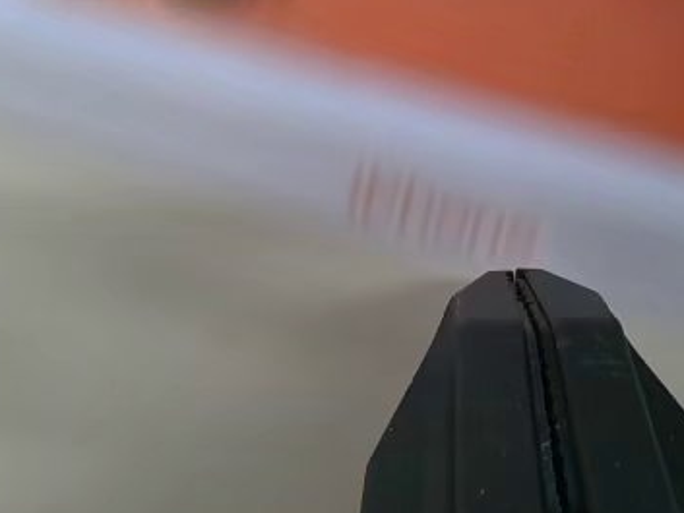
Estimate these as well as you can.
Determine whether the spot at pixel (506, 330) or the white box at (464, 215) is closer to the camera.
Closer: the spot at pixel (506, 330)
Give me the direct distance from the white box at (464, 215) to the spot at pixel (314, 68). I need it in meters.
I get 0.030 meters.
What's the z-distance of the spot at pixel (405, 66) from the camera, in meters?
0.111 meters, roughly.
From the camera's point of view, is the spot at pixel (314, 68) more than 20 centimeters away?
no
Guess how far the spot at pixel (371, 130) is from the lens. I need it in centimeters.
The camera is 10.8 centimeters from the spot at pixel (371, 130).
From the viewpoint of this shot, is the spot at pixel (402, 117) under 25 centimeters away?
yes
